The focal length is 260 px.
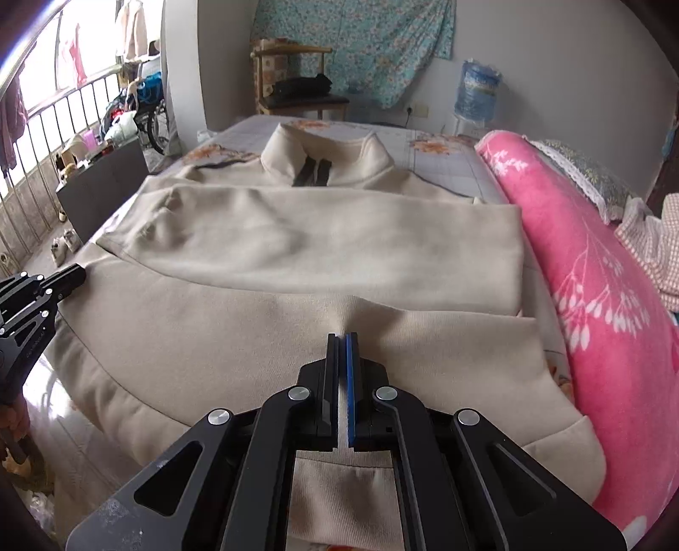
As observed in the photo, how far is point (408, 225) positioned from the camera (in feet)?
0.775

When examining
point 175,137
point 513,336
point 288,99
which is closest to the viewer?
point 513,336

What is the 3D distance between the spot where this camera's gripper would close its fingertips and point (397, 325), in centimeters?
3.4

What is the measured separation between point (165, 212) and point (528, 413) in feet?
1.214

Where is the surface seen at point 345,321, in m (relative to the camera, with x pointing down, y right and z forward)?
(0.024, -0.001, 0.144)

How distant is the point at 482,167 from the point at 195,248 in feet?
1.570

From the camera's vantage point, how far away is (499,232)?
22.9 cm

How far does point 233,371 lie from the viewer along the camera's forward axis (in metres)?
0.132

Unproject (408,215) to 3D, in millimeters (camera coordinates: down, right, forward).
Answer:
(-61, 59, 245)

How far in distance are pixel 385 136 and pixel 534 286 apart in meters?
0.428

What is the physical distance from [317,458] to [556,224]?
385 millimetres

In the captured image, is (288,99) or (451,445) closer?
(451,445)

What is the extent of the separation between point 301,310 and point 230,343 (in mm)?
50

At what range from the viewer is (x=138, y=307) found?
0.156 m

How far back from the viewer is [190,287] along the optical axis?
6.88 inches

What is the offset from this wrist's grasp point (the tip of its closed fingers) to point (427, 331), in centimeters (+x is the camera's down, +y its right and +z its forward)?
(-0.6, 4.5, 1.4)

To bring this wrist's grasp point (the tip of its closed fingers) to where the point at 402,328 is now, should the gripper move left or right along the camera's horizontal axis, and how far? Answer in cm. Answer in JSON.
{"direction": "right", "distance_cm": 3.0}

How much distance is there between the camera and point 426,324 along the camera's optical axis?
0.475ft

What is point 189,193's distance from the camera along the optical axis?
0.260 metres

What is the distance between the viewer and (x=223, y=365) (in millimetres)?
134

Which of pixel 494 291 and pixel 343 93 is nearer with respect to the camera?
pixel 494 291

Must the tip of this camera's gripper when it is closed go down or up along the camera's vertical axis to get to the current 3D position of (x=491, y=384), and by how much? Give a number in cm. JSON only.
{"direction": "down", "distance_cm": 2.6}

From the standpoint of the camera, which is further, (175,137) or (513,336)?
(175,137)

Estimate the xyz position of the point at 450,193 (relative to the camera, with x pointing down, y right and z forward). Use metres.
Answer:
(-0.110, 0.135, 0.309)

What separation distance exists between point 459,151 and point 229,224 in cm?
45.4

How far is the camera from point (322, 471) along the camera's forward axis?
0.102m

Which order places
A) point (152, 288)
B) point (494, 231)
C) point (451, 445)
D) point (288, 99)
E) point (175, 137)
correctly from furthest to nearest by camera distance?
1. point (175, 137)
2. point (288, 99)
3. point (494, 231)
4. point (152, 288)
5. point (451, 445)
